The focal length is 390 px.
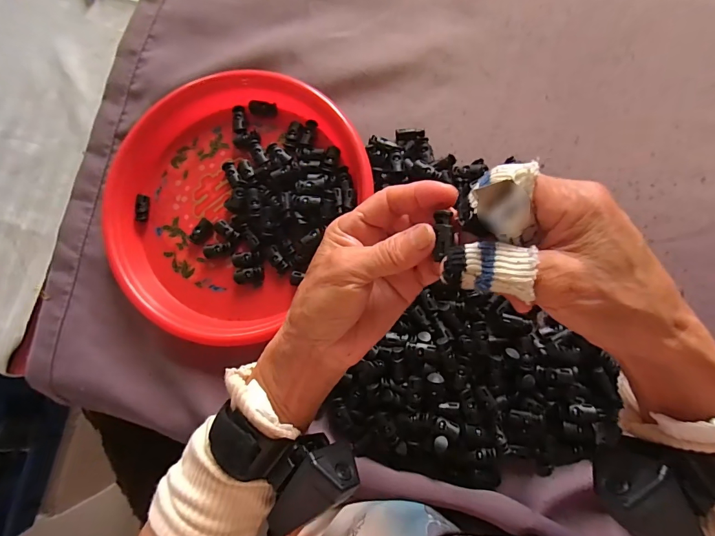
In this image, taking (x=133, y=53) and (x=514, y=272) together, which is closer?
(x=514, y=272)

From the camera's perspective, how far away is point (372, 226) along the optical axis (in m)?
0.24

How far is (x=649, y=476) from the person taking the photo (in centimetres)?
18.9

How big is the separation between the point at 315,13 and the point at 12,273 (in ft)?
1.39

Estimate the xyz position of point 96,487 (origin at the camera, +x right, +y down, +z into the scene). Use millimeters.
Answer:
(-522, 440, 784)

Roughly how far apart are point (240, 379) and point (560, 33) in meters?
0.41

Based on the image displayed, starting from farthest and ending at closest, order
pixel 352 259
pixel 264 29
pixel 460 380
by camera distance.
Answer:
pixel 264 29 → pixel 460 380 → pixel 352 259

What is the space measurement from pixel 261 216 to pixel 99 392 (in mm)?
232

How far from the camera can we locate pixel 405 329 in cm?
33.8

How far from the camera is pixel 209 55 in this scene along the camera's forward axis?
42.1 centimetres

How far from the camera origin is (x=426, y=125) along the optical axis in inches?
15.02

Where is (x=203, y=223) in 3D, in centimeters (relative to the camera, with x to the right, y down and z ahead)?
(-15.2, -4.4, 39.0)

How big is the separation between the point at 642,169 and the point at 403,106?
8.85 inches

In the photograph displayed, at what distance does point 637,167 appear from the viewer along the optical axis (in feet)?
1.16

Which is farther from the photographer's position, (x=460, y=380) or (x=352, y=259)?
(x=460, y=380)

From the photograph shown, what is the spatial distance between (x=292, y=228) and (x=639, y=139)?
32.5 centimetres

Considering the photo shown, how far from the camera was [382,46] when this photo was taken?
1.295ft

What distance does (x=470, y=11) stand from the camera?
389 mm

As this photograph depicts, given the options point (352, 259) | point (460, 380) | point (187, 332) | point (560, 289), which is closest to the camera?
point (560, 289)

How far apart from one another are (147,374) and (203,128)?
0.835 ft

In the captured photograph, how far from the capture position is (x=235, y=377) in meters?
0.25

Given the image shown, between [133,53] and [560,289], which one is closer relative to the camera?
[560,289]

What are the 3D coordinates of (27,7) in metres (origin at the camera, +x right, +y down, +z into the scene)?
(-0.384, -0.304, 0.457)
